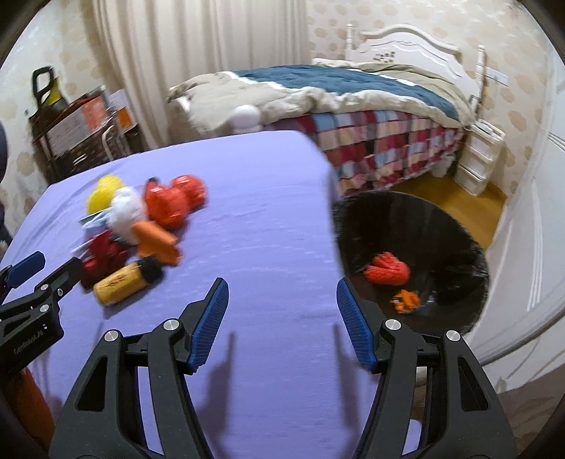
### Looking at this photo, is the point at 364,131 or the black trash bag near 441,226 farther from where the picture was taken?
Options: the point at 364,131 | the black trash bag near 441,226
the point at 364,131

### Looking at this photo, is the orange scrap near 406,300 or the yellow bottle near 120,282 farther from where the picture was taken?
Options: the orange scrap | the yellow bottle
the orange scrap

### Looking at this photo, is the point at 226,54 or the point at 180,159 farther from where the picture was taken?
Options: the point at 226,54 | the point at 180,159
the point at 226,54

### Looking at this photo, is the point at 164,85 or the point at 162,252 farther from where the picture was taken?
Options: the point at 162,252 | the point at 164,85
the point at 164,85

### Looking at this photo, is the point at 129,367 or the point at 329,381 farther from where the picture was taken?
Options: the point at 329,381 | the point at 129,367
the point at 329,381

### Please give distance of the point at 226,54 from the point at 164,85.
Options: 11.8 inches | 2.8 inches | 5.8 inches | 24.1 inches
24.1 inches

### So how far is the black trash bag near 441,226 from the yellow bottle near 120,282?
Options: 17.6 inches | 25.0 inches | 12.4 inches | 35.4 inches
17.6 inches

